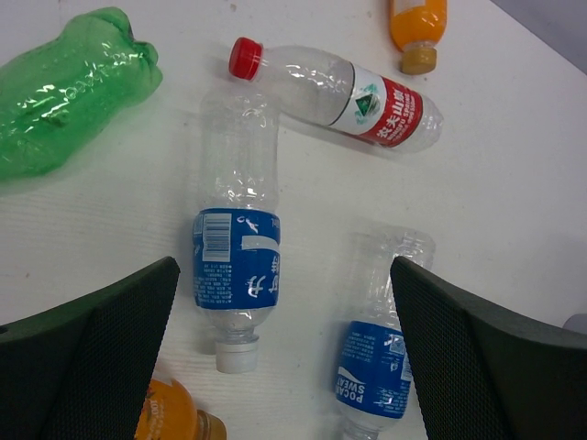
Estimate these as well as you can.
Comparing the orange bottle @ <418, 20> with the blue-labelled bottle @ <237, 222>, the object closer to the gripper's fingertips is the blue-labelled bottle.
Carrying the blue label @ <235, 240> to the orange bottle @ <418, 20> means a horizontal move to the right in the frame.
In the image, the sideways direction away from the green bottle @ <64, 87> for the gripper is right.
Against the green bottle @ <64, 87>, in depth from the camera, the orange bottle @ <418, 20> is farther.
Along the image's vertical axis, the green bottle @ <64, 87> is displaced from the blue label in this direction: up.
